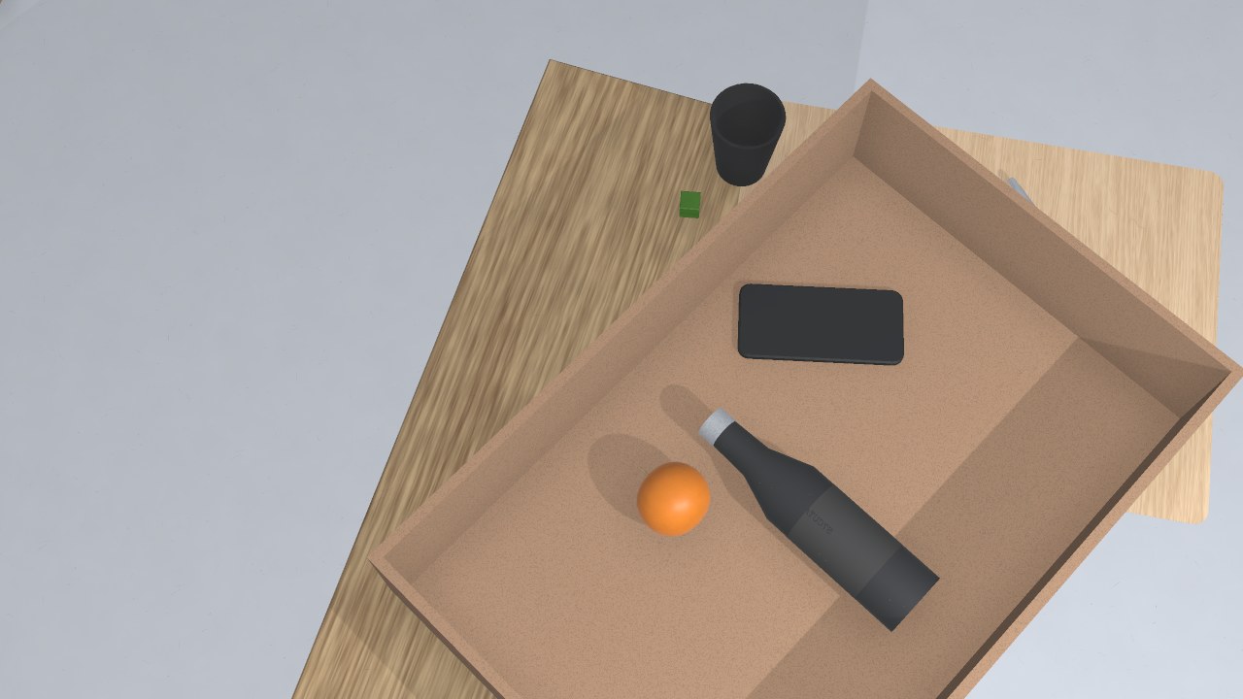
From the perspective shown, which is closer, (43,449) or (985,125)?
(43,449)

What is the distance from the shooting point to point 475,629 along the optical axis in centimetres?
119.9

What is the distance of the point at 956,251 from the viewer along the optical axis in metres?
1.325

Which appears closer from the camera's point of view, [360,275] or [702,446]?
[702,446]

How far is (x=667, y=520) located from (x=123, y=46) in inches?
60.71

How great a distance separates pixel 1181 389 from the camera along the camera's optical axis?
4.029 ft

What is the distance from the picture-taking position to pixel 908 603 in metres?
1.146

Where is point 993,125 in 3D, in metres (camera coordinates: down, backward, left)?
(-0.352, -2.236, -0.585)

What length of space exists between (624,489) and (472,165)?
108.3 cm

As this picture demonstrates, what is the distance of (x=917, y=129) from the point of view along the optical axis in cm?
124.5

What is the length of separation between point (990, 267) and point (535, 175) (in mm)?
435

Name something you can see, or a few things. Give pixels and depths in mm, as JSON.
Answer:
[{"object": "cube", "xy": [689, 204], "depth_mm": 1328}, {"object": "bottle", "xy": [825, 524], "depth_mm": 1169}]

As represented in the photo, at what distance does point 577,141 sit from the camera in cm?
137.5

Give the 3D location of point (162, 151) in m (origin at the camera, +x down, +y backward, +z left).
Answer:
(-0.310, -2.231, 0.719)

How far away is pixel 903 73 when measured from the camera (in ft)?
7.457

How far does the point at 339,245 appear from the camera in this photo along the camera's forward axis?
7.116ft

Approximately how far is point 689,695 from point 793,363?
0.310 m

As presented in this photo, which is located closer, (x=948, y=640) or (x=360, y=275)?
(x=948, y=640)
